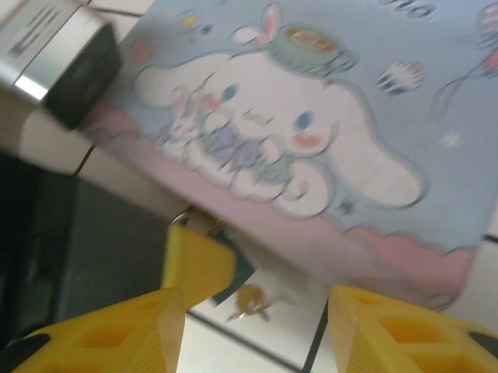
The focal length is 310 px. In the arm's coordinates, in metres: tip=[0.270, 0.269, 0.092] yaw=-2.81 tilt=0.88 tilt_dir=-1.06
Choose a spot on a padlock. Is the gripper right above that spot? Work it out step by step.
Padlock: pixel (247, 299)
Going straight down, the gripper lands at: (287, 309)
Offset right in the image ≈ -0.021 m
Offset up in the image ≈ 0.005 m
Image right, in the arm's axes = (cos(yaw), sin(yaw)) = (cos(-2.81), sin(-2.81)) = (-0.946, -0.326)
Image up, in the arm's axes = (-sin(yaw), cos(yaw)) = (0.326, -0.946)
Move = offset right * image right + offset up * image up = -0.021 * (-0.946, -0.326) + 0.005 * (0.326, -0.946) = (0.021, 0.002) m
Target = tip + move = (0.270, 0.269) + (0.021, 0.002) = (0.291, 0.271) m
Distance to move = sqrt(0.021^2 + 0.002^2) = 0.021 m
Lined up (within 0.02 m)? 0.021 >= 0.02, so no
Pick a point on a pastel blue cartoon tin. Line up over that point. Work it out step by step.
Pastel blue cartoon tin: pixel (404, 86)
Going straight down, the gripper lands at: (287, 309)
Offset right in the image ≈ 0.058 m
Offset up in the image ≈ 0.075 m
Image right, in the arm's axes = (cos(yaw), sin(yaw)) = (cos(-2.81), sin(-2.81)) = (-0.946, -0.326)
Image up, in the arm's axes = (-sin(yaw), cos(yaw)) = (0.326, -0.946)
Move = offset right * image right + offset up * image up = 0.058 * (-0.946, -0.326) + 0.075 * (0.326, -0.946) = (-0.030, -0.090) m
Target = tip + move = (0.270, 0.269) + (-0.030, -0.090) = (0.240, 0.179) m
Distance to move = sqrt((-0.030)^2 + (-0.090)^2) = 0.095 m
Lined up already (within 0.02 m)? 0.095 >= 0.02, so no
